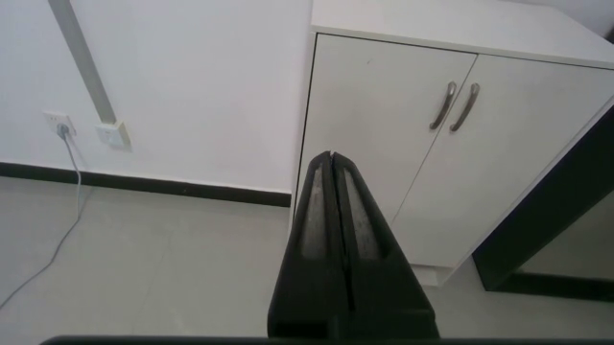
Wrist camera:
quick q: the cabinet at 451,144 under 14 inches from the cam? (Y/N)
Answer:
N
need distance the spot at 568,40 to the cabinet at 451,144
A rough figure will do.
Answer:
That's roughly 9 inches.
quick q: the spot at 567,261 under 80 inches from the cam? (Y/N)
Answer:
Y
The spot at 565,64 — depth? A rough figure will do.
Answer:
I'd estimate 18 inches.
distance from camera to the spot at 413,34? A rough figure will do.
Answer:
Roughly 17 inches from the viewpoint.
Which is further off, the spot at 217,224 or the spot at 568,40?
Answer:
Farther: the spot at 217,224
